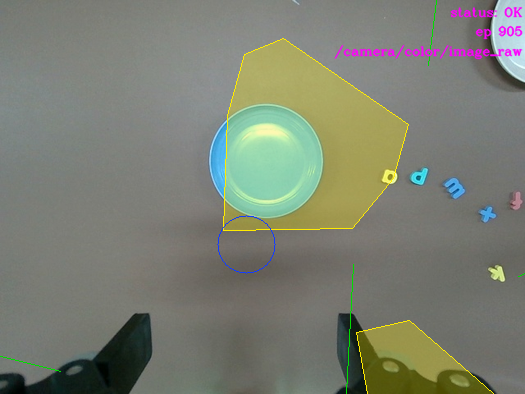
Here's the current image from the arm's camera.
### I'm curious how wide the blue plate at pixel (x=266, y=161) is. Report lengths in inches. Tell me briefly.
The breadth of the blue plate at pixel (x=266, y=161) is about 7.8 inches.

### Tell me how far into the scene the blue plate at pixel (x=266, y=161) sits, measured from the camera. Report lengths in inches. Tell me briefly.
The blue plate at pixel (x=266, y=161) sits 22.3 inches from the camera.

